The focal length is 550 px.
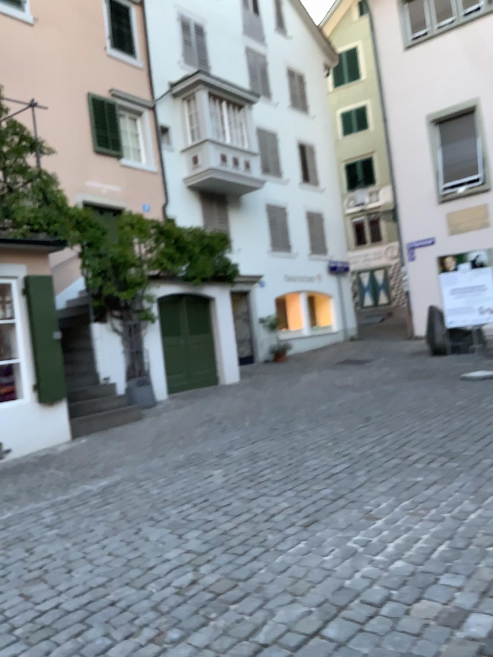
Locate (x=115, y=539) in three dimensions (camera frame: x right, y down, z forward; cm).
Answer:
(-88, 147, 374)

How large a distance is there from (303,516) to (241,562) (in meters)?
0.73

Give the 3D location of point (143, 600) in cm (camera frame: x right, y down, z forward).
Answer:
(-52, 143, 283)

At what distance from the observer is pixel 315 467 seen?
16.0 ft

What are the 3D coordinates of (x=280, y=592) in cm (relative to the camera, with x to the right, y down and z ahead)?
(17, 135, 275)

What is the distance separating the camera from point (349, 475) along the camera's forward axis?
455cm

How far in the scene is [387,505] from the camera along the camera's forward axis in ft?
12.4

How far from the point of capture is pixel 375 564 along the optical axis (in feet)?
9.62

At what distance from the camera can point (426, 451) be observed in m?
4.85

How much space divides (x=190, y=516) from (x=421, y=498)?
1636 mm

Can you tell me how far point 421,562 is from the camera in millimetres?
2904

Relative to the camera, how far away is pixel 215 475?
194 inches

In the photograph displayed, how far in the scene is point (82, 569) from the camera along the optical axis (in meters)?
3.32

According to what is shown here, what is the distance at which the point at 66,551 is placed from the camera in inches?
143
